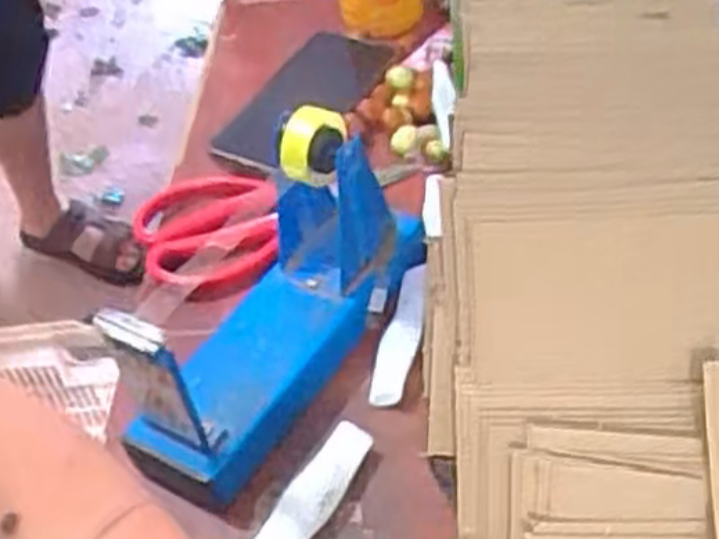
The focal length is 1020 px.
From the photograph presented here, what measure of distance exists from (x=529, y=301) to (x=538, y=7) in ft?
0.566

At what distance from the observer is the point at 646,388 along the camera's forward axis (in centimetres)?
46.6

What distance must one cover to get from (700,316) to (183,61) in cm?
183.9

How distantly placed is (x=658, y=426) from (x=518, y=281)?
0.095 metres

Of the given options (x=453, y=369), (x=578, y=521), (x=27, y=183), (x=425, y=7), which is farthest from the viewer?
(x=27, y=183)

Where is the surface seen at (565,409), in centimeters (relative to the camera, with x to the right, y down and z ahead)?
(9.7, 6.6, 47.2)

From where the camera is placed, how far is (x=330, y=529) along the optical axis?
1.670ft

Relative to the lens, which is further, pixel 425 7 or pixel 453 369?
pixel 425 7

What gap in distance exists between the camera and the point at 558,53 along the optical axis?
0.532 m

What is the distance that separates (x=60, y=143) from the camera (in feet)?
6.786

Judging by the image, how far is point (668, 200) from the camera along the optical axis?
48.1 centimetres

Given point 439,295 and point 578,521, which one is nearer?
point 578,521

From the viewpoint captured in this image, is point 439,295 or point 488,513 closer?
point 488,513

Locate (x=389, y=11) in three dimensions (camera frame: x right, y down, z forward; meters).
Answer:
(0.025, -0.207, 0.827)

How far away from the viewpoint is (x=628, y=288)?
480 mm

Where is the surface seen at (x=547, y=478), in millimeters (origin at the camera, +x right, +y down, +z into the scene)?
(85, 95, 453)

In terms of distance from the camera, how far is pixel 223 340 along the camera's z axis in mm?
573

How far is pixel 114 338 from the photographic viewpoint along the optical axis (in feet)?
1.520

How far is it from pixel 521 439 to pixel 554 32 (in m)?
0.219

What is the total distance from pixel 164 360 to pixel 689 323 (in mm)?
242

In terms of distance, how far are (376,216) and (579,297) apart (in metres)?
0.140

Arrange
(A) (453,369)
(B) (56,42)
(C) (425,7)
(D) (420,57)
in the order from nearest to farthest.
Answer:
(A) (453,369) < (D) (420,57) < (C) (425,7) < (B) (56,42)

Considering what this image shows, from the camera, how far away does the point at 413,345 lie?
556mm
